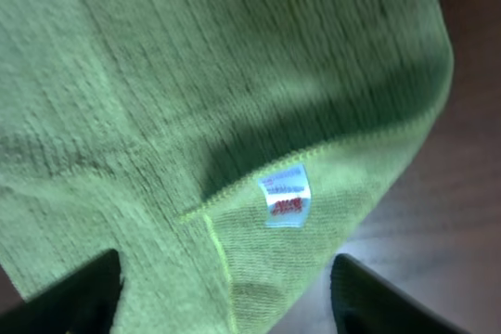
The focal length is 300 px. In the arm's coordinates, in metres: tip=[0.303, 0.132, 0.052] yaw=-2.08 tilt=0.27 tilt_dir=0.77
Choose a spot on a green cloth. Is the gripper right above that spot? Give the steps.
Green cloth: at (122, 107)
Going straight down, the gripper lands at: (257, 194)
Error right in the image: about -0.072 m
Error up in the image: about 0.040 m
Image right, in the arm's axes = (cos(yaw), sin(yaw)) = (cos(-2.08), sin(-2.08)) = (-0.487, -0.873)
Image up, in the arm's axes = (-sin(yaw), cos(yaw)) = (0.873, -0.487)
Move = error right * image right + error up * image up = -0.072 * (-0.487, -0.873) + 0.040 * (0.873, -0.487) = (0.070, 0.043) m
Goal = tip + move = (0.303, 0.132) + (0.070, 0.043) = (0.373, 0.175) m
Distance to move = sqrt(0.070^2 + 0.043^2) = 0.082 m
Lined up (within 0.02 m)? 0.082 >= 0.02, so no
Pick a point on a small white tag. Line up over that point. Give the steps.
Small white tag: at (285, 186)
Going straight down, the gripper lands at: (257, 194)
Error right in the image: about 0.013 m
Error up in the image: about 0.006 m
Image right, in the arm's axes = (cos(yaw), sin(yaw)) = (cos(-2.08), sin(-2.08)) = (-0.487, -0.873)
Image up, in the arm's axes = (-sin(yaw), cos(yaw)) = (0.873, -0.487)
Move = error right * image right + error up * image up = 0.013 * (-0.487, -0.873) + 0.006 * (0.873, -0.487) = (-0.001, -0.014) m
Goal = tip + move = (0.303, 0.132) + (-0.001, -0.014) = (0.302, 0.118) m
Distance to move = sqrt((-0.001)^2 + (-0.014)^2) = 0.014 m
Already lined up (within 0.02 m)? 0.014 < 0.02, so yes
